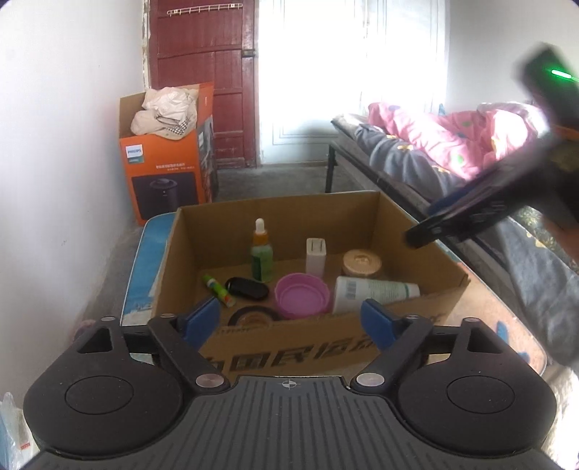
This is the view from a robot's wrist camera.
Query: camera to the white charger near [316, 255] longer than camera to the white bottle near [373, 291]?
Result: yes
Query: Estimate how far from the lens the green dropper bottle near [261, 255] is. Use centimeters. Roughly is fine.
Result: about 36 centimeters
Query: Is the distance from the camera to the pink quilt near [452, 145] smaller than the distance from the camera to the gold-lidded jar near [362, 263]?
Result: no
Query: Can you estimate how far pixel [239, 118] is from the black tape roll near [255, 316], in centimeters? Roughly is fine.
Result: about 182 centimeters
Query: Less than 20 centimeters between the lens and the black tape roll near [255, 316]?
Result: no
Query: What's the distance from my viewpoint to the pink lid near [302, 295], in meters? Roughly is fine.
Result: about 0.35 meters
